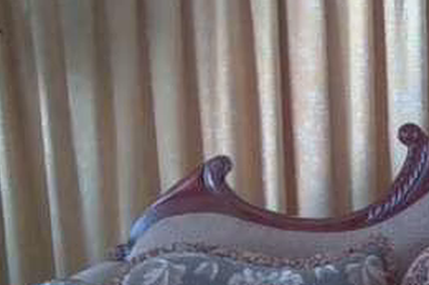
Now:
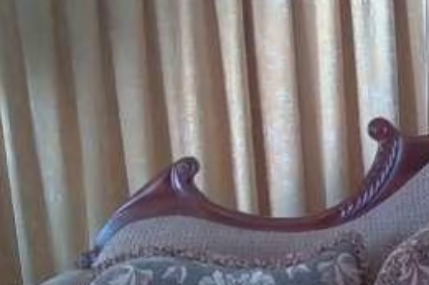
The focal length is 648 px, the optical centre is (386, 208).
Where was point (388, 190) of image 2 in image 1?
[416, 194]
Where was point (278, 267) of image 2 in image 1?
[306, 267]
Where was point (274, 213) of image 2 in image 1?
[302, 213]
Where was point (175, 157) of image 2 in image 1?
[208, 154]
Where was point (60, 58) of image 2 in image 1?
[99, 54]
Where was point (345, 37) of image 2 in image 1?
[377, 41]
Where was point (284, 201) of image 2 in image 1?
[311, 202]
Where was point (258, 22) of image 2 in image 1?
[292, 24]
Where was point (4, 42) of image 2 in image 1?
[45, 37]
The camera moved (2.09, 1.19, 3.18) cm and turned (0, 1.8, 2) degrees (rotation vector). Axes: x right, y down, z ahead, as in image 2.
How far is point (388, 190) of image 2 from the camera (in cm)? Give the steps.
Same point in image 1: (416, 194)
Lens distortion: small
With the camera's turn undone = (416, 194) rotated by (0, -1.8, -2) degrees = (395, 193)
Parallax in x = 395 − 388 = 7 px, too small to triangulate
Depth ≈ 179.7 cm
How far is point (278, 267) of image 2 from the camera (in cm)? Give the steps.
Same point in image 1: (306, 267)
Lens distortion: small
With the camera's turn undone = (306, 267) rotated by (0, -1.8, -2) degrees = (287, 270)
Parallax in x = 287 − 278 = 9 px, too small to triangulate
Depth ≈ 161.5 cm
